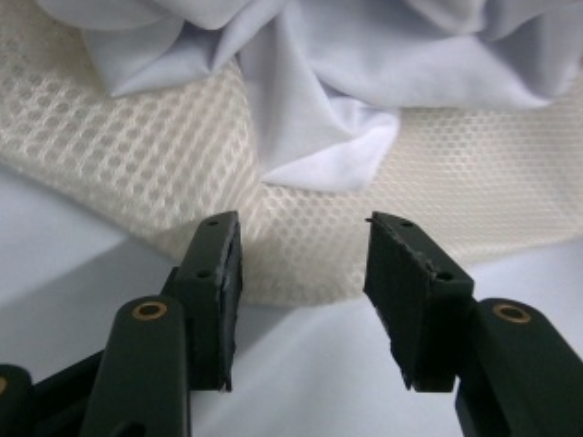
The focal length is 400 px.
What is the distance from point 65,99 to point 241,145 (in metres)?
0.05

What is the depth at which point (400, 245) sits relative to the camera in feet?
0.28

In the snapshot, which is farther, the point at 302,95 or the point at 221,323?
the point at 302,95

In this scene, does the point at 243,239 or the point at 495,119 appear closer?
the point at 243,239

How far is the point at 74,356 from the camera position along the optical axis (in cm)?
10.3

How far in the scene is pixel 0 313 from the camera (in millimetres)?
97

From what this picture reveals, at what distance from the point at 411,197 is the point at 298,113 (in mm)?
67

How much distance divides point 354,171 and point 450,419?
102 millimetres

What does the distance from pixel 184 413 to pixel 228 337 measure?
0.102ft

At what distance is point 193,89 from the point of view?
0.12m

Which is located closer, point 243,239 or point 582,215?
point 243,239

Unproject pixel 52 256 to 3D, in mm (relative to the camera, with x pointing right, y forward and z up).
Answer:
(-65, 106, -10)

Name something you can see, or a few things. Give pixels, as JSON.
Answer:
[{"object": "white cloth", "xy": [322, 82]}]

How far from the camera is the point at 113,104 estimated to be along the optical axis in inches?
4.50

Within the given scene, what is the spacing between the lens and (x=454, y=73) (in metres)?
0.14

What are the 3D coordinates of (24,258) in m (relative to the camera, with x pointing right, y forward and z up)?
(-0.071, 0.102, -0.011)

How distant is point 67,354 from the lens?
0.334 feet

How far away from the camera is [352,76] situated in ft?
0.46
